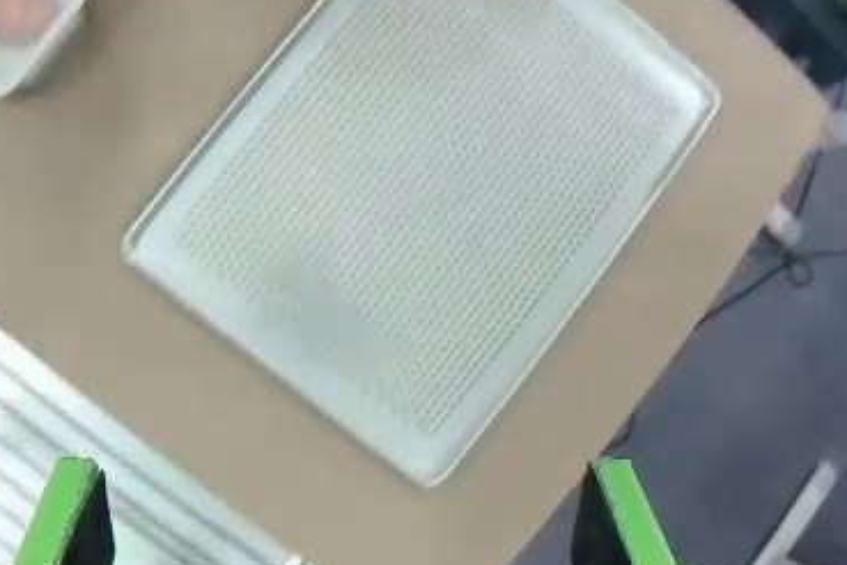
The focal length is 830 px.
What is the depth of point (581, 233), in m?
0.64
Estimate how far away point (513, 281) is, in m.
0.64
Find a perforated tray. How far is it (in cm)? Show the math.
Position in the image: (441, 159)
Endpoints: (275, 51), (584, 297)
Size in the image = √((584 - 275)² + (297 - 51)²) = 395 px
Real size ≈ 30.9 cm
Depth = focal length × real size / size in the image = 830 × 30.9 / 395 = 64.9 cm
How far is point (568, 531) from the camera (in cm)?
152.8
